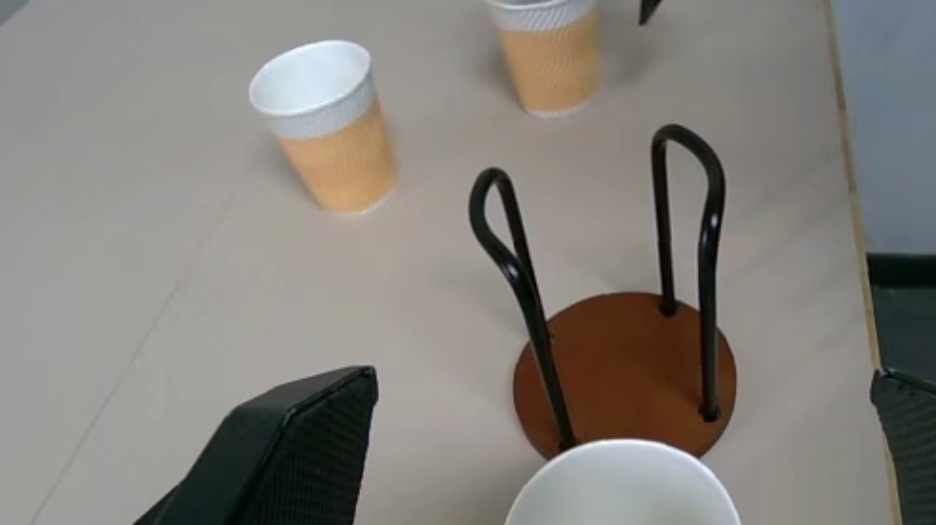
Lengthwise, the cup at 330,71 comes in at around 99 mm.
